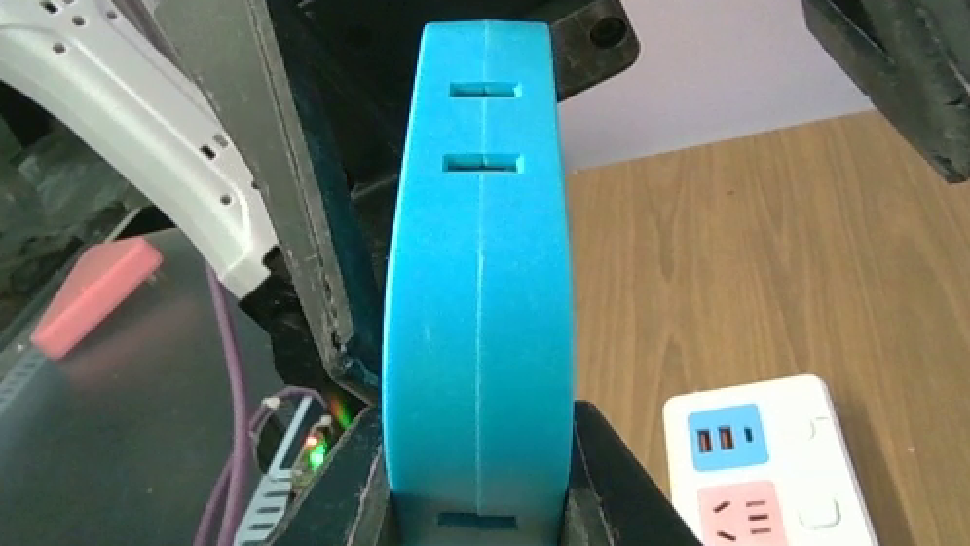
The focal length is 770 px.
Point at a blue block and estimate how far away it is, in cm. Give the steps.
Position in the image: (478, 385)
Endpoints: (386, 312), (571, 312)
Size in pixels = 571 − 386 = 185 px
Real size ≈ 1.6 cm
Depth = focal length × real size ÷ size in pixels = 770 × 1.6 ÷ 185 = 6.7 cm
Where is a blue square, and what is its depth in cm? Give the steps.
Position in the image: (729, 435)
Endpoints: (692, 443), (764, 433)
Size in pixels = √((764 − 692)² + (443 − 433)²) = 73 px
Real size ≈ 3.3 cm
Depth = focal length × real size ÷ size in pixels = 770 × 3.3 ÷ 73 = 34.8 cm
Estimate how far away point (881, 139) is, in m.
0.537
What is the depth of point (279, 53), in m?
0.118
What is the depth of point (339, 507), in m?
0.067
